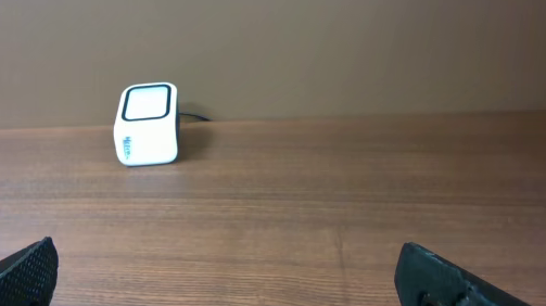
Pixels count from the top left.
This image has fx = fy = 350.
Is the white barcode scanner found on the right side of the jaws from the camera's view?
No.

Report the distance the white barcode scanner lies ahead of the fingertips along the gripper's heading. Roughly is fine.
That'd be 0.39 m.

